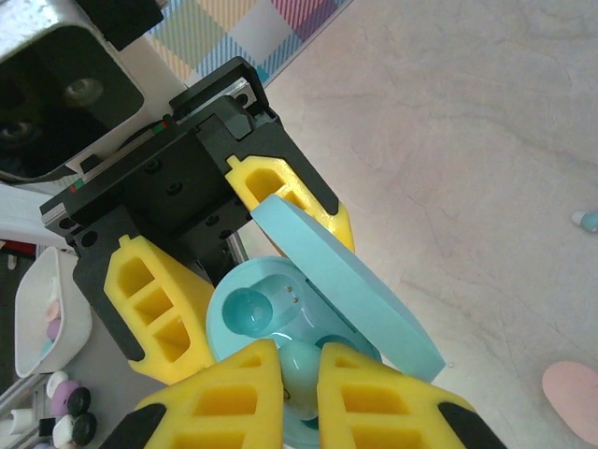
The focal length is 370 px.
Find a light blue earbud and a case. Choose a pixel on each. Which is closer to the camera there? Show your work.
Light blue earbud: at (301, 363), depth ≈ 8.6 cm
Case: at (245, 310), depth ≈ 11.6 cm
Compare the depths: 8.6 < 11.6
Closer to the camera: light blue earbud
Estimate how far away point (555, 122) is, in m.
0.360
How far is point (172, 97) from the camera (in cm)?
13.7
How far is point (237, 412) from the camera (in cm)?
7.2
